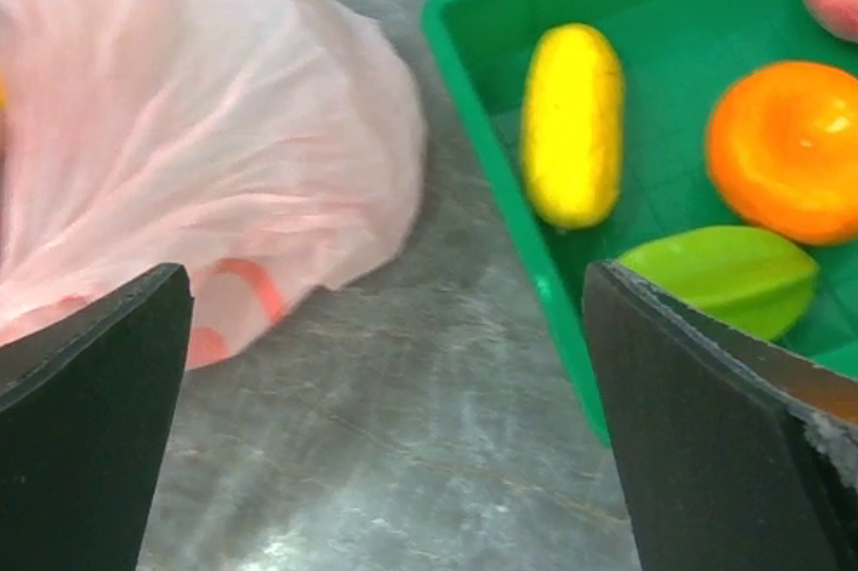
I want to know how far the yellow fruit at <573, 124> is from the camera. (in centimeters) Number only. 35.6
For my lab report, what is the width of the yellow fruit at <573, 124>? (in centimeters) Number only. 4.7
